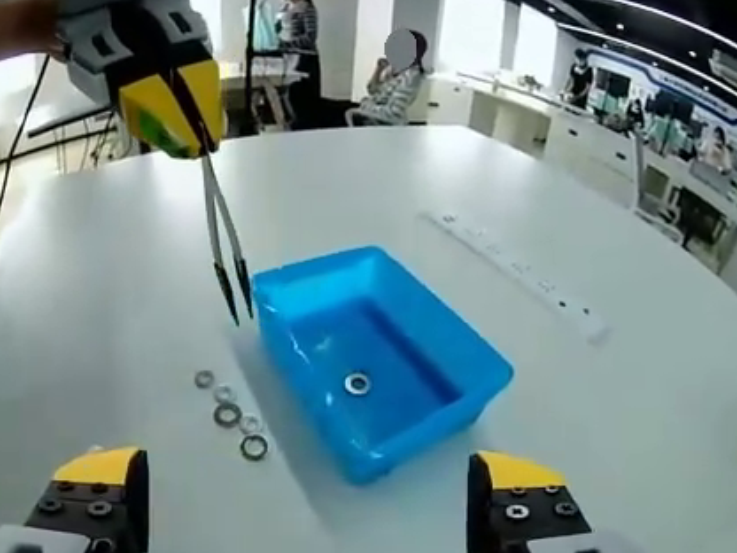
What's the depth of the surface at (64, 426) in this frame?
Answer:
Approximately 18.1 centimetres
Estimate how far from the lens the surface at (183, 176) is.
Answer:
Approximately 54.8 centimetres
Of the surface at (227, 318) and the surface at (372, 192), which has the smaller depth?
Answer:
The surface at (227, 318)
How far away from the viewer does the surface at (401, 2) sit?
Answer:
Approximately 333.6 centimetres
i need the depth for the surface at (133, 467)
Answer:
Approximately 10.9 centimetres
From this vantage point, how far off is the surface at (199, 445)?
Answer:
Approximately 20.2 centimetres
